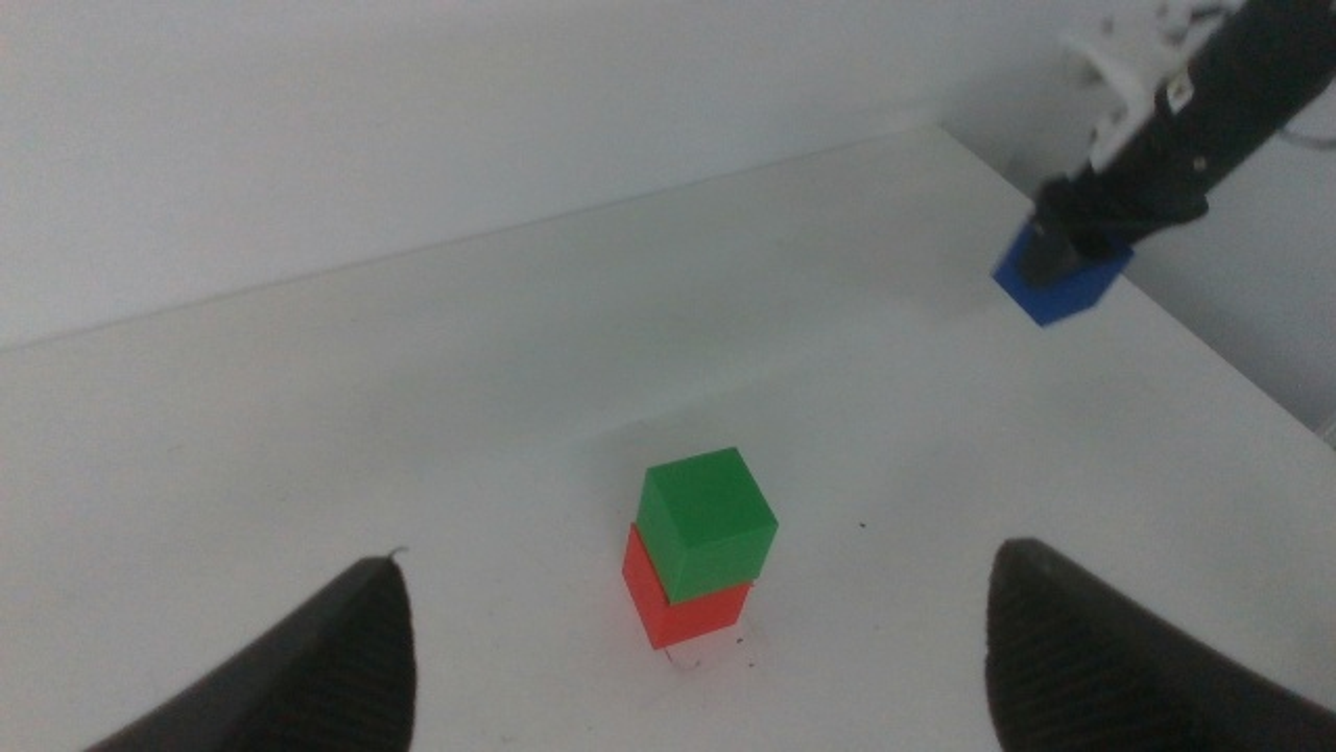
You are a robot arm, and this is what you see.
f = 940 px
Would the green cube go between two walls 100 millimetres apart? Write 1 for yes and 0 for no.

1

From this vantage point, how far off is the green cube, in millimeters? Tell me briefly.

About 451 millimetres.

